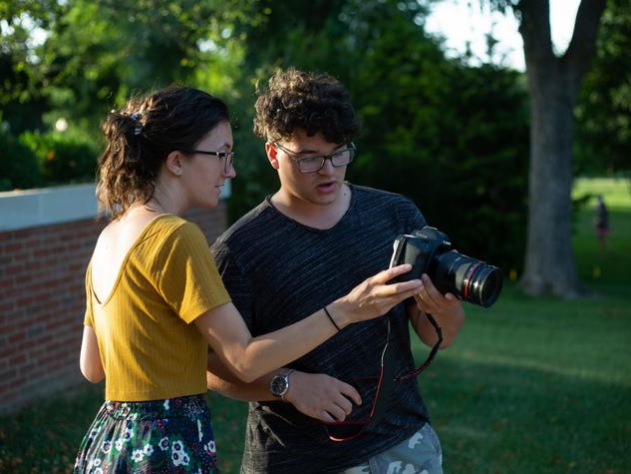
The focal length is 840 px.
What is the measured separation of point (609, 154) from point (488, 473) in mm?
19698

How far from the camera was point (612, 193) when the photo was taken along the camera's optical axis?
207ft

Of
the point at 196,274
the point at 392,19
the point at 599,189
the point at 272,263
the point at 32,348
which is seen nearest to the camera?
the point at 196,274

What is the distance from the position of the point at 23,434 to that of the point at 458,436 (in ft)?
9.96

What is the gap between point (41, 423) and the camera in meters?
5.88

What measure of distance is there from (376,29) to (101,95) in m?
8.86

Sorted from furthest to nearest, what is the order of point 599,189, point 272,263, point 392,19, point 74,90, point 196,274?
point 599,189 > point 74,90 > point 392,19 > point 272,263 > point 196,274

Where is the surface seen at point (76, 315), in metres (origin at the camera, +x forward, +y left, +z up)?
(7.09, 2.01, -0.66)

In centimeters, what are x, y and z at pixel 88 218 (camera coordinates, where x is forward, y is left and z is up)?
(736, 198, 17)

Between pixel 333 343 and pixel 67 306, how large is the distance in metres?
4.86

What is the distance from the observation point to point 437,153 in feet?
65.1

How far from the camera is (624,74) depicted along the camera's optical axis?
20.8 m

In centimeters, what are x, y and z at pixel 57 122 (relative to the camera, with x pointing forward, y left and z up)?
(3282, 1005, 446)

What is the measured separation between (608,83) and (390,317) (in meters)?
20.6

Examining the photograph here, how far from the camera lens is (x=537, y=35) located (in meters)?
13.9

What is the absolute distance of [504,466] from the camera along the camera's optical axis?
546 centimetres

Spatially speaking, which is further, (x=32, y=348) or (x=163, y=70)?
(x=163, y=70)

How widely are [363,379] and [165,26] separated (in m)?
8.45

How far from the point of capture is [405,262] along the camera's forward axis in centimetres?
224

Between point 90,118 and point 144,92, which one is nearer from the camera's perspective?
point 144,92

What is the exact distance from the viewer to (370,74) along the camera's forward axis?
806 inches

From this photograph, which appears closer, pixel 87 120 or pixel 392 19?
pixel 392 19

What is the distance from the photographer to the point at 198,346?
2.25 meters
